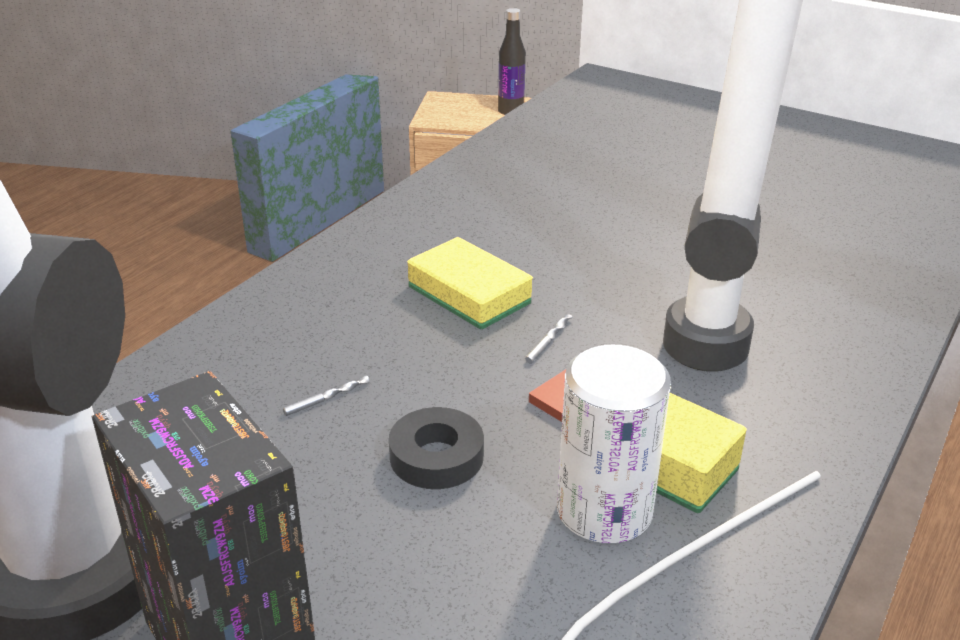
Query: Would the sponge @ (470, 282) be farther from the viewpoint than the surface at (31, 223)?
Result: nope
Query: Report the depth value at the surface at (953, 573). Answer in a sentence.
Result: The surface at (953, 573) lies at roughly 189.3 cm from the camera.
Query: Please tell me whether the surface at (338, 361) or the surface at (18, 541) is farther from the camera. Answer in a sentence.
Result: Between the surface at (338, 361) and the surface at (18, 541), the more distant from the lens is the surface at (338, 361).
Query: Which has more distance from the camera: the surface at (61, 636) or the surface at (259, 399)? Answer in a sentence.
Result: Given the surface at (259, 399) and the surface at (61, 636), the farther one from the lens is the surface at (259, 399).
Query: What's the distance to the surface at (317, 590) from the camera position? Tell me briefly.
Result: The surface at (317, 590) is at a depth of 65.7 cm.
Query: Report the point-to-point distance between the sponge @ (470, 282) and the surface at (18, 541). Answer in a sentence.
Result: The 3D distance between the sponge @ (470, 282) and the surface at (18, 541) comes to 43.5 cm.
